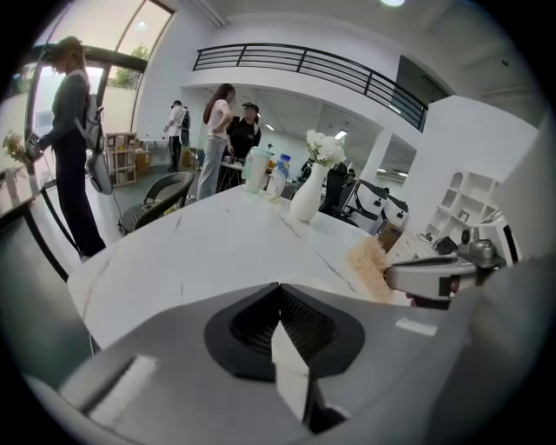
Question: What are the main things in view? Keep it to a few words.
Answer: White table, vase of flowers, bottles, chairs, people, shelves, balcony railing, fuzzy tan object, grippers

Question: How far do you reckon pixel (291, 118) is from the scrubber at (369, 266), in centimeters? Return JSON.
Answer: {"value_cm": 518.3}

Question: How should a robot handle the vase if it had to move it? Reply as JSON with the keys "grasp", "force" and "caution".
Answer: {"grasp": "hold the body of the vase from the side and keep it upright", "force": "gentle but secure", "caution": "it may be breakable, so move slowly and avoid bumping the flowers"}

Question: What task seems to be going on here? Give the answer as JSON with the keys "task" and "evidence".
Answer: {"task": "probably wiping or dusting the table", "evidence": "a gripper on the right appears to hold a fuzzy tan object at the tabletop"}

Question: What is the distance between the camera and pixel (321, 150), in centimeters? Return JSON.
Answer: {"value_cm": 34.6}

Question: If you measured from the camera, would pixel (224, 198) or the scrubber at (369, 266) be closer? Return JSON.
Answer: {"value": "scrubber at (369, 266)"}

